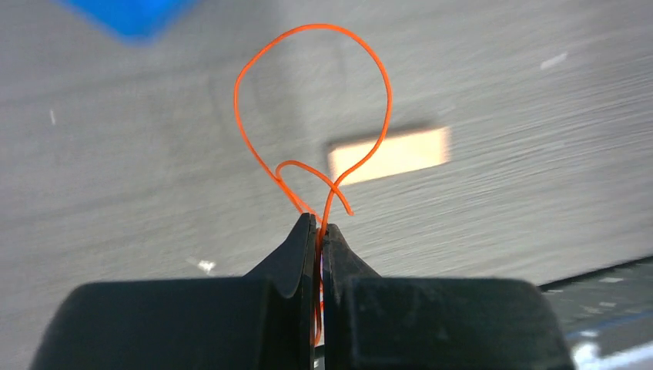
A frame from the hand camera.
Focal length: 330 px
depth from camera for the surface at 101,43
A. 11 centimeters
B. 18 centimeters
B. 18 centimeters
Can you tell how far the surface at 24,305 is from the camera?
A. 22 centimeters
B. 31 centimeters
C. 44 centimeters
A. 22 centimeters
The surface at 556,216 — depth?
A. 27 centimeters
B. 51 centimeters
A. 27 centimeters
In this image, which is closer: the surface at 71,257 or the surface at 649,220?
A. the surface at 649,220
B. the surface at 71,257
B. the surface at 71,257
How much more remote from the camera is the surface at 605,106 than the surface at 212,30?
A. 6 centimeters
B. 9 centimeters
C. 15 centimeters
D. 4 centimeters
A. 6 centimeters
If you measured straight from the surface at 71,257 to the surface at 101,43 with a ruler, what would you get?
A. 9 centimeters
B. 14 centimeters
B. 14 centimeters
